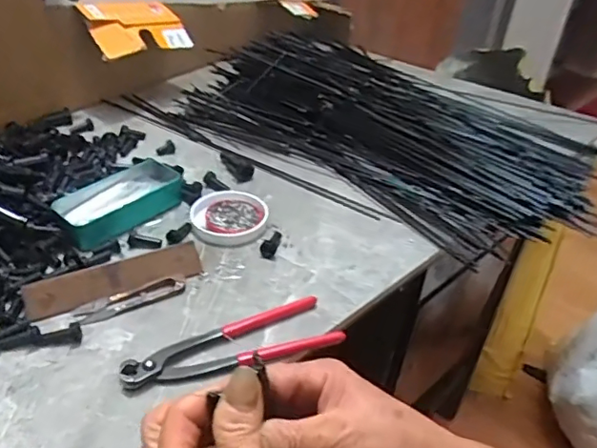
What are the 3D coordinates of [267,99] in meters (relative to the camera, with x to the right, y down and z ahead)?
(-0.053, -0.197, 0.905)

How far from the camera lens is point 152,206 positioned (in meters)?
0.66

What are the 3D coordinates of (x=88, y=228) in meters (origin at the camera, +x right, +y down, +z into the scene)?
(-0.238, 0.004, 0.599)

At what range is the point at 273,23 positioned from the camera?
106.1cm

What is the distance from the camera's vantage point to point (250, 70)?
0.94 meters

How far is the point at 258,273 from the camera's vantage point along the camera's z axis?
592 mm

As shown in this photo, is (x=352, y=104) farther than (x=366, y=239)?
Yes

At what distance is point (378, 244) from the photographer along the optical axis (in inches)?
25.42

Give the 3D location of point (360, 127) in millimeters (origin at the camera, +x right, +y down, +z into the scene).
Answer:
(83, -134, 818)

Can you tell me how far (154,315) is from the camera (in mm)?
526

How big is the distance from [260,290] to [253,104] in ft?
1.40

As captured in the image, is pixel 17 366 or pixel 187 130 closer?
pixel 17 366

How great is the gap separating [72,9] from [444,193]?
60.1 cm

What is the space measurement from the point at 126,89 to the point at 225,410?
79.8 cm

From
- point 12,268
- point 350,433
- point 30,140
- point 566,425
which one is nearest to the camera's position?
point 350,433

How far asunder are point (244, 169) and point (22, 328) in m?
0.37

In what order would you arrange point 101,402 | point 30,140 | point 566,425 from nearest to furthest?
1. point 101,402
2. point 30,140
3. point 566,425

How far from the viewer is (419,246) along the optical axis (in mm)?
648

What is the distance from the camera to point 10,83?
86.2cm

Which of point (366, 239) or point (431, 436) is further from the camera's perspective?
point (366, 239)

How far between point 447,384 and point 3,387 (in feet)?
3.70

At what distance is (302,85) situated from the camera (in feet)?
2.92

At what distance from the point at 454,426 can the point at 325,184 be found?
965 mm
